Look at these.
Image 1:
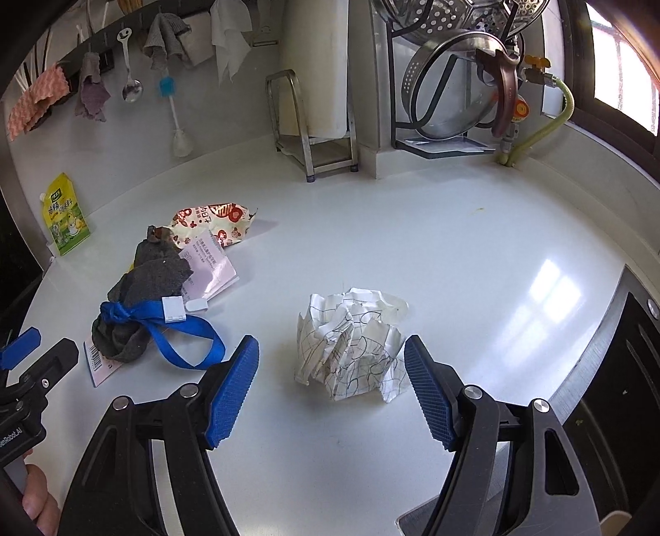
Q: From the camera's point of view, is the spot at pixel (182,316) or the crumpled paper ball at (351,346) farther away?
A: spot at pixel (182,316)
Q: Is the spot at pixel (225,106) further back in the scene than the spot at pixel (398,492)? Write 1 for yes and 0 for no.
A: 1
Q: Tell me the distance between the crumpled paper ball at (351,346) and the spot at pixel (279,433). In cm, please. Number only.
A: 7.0
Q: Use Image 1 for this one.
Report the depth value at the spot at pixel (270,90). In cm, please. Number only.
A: 37.7
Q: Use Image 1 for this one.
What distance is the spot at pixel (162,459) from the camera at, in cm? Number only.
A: 10.7
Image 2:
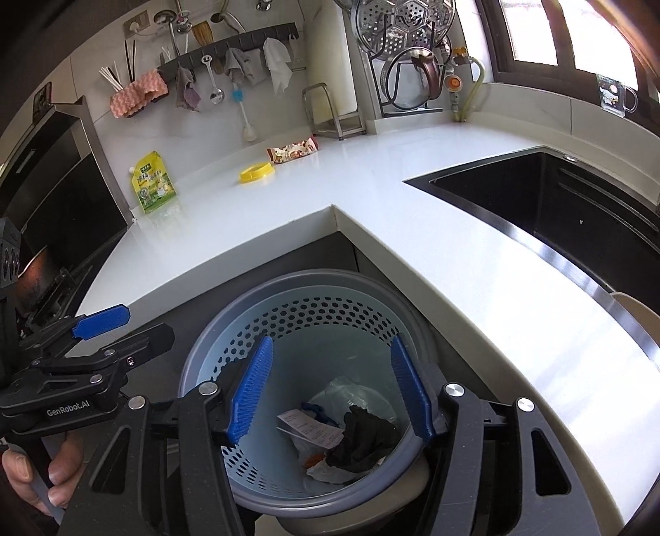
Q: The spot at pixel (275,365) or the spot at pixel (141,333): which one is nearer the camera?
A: spot at pixel (141,333)
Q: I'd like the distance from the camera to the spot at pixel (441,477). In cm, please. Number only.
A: 4.3
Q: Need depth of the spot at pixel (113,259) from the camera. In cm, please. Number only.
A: 41.6
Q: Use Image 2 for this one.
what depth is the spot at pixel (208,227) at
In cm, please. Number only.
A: 33.9
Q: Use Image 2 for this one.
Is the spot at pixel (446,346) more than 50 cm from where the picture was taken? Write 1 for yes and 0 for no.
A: 0
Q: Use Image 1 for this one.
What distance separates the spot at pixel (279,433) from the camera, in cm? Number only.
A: 12.6
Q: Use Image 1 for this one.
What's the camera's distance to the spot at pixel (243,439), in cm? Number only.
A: 12.3
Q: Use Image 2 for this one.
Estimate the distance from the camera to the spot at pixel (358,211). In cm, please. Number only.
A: 25.6
